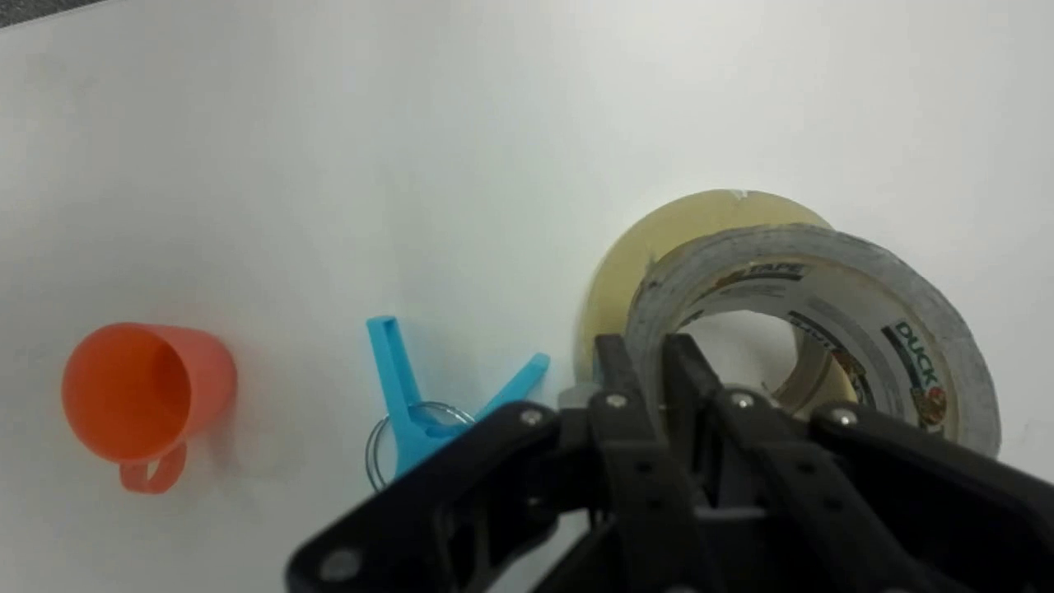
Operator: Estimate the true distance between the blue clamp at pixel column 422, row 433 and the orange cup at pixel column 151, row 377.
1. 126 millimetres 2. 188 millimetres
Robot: 1. 126 millimetres
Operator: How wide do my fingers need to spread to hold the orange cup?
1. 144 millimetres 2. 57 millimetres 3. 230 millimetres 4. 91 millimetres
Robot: 2. 57 millimetres
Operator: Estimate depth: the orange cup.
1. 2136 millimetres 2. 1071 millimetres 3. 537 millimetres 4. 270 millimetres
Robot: 4. 270 millimetres
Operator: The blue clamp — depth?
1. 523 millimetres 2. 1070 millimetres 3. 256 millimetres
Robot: 3. 256 millimetres
